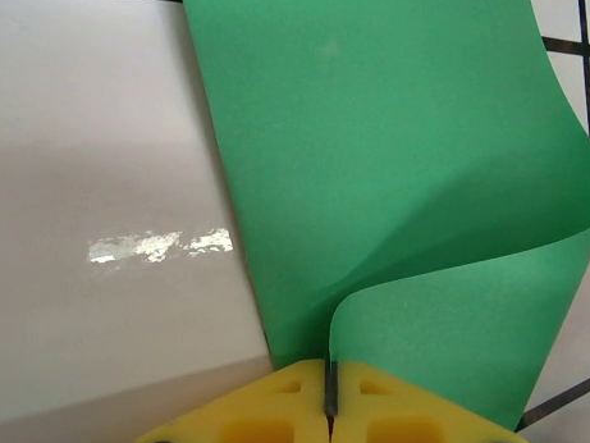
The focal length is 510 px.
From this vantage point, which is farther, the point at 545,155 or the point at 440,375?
the point at 545,155

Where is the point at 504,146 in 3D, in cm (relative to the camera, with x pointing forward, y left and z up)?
(12.2, -5.2, 1.9)

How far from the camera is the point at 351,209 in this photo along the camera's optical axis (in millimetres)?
100

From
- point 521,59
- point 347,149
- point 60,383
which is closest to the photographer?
point 60,383

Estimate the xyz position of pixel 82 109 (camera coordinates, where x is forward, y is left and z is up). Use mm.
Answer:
(77, 32, 17)

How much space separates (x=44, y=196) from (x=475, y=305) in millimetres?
86

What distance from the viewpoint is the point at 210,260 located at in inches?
3.43

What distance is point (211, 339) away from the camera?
8.7 centimetres

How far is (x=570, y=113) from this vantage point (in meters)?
0.14

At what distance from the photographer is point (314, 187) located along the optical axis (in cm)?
9.6

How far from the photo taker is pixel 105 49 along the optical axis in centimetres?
7.8

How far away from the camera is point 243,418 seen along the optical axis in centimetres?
7.2

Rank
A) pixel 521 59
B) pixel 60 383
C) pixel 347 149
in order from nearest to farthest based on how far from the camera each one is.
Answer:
pixel 60 383
pixel 347 149
pixel 521 59

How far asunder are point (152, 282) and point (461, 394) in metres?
0.07

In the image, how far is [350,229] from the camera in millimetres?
100

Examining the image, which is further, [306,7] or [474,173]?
[474,173]

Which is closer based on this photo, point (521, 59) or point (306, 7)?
point (306, 7)

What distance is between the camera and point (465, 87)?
11.7cm

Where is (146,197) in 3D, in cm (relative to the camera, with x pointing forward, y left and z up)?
(8.2, 2.3, 0.4)

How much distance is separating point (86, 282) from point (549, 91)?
123 mm

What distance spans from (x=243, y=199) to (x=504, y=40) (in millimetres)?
84

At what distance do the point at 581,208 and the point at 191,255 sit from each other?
0.336 feet

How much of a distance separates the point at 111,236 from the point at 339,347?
46 millimetres
